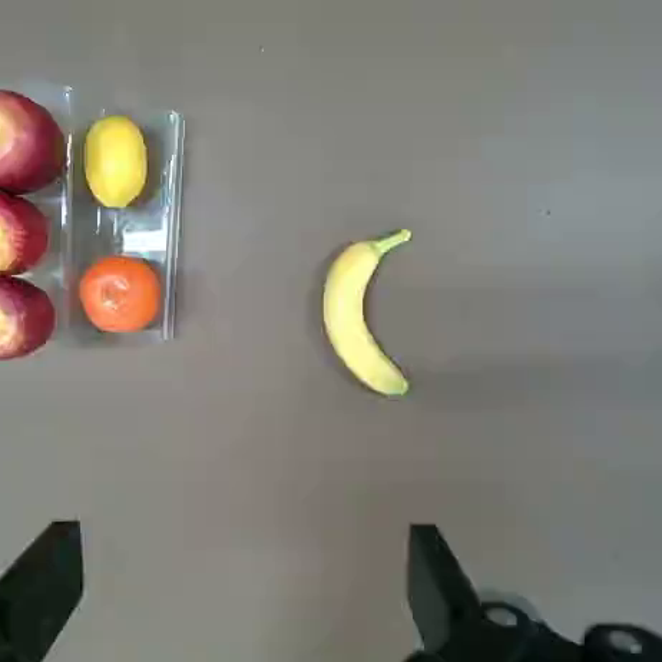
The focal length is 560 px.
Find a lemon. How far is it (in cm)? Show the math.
Location: (113, 144)
Opposite edges: (116, 116), (116, 207)
Size in the image = 207 - 116 = 91 px
Actual size ≈ 8.1 cm
Depth = focal length × actual size / size in the image = 560 × 8.1 / 91 = 49.8 cm
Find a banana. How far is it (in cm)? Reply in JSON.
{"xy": [350, 336], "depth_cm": 58.0}
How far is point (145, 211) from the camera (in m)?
0.579
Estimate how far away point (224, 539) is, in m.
0.636
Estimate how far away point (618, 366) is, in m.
0.595
